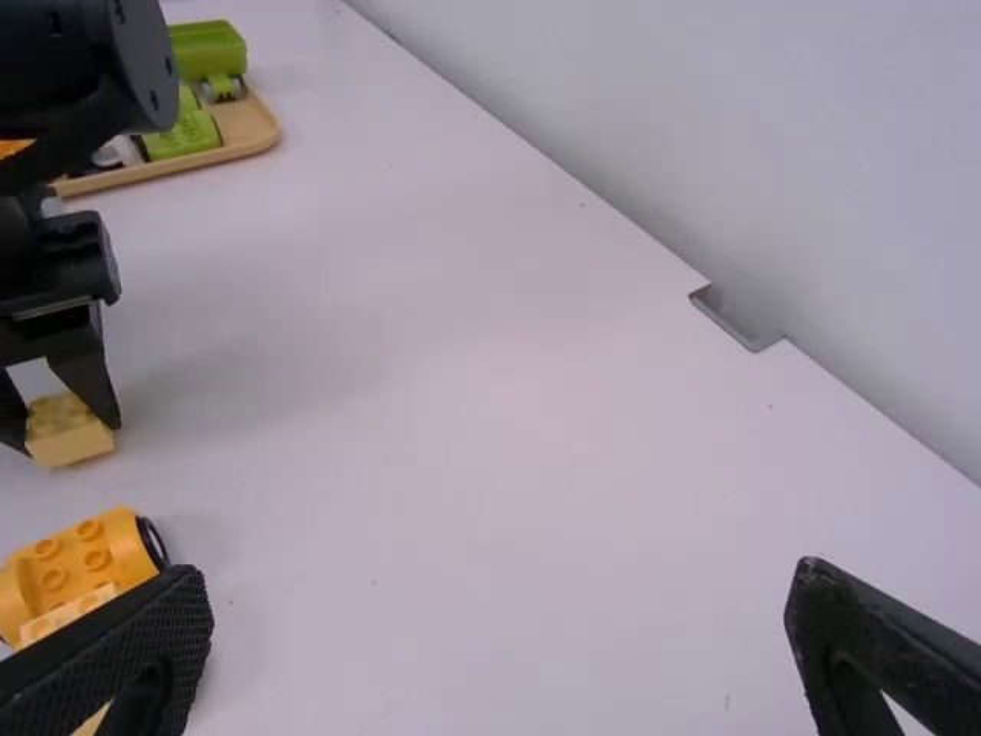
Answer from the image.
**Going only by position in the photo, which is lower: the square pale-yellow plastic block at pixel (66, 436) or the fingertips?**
the fingertips

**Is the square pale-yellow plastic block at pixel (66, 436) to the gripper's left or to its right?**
left

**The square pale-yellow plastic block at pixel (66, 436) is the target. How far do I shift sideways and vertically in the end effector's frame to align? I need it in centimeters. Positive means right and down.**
-20.9, 8.1

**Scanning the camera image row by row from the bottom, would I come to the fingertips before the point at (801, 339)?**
yes

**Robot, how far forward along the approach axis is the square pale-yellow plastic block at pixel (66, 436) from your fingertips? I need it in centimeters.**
17.7

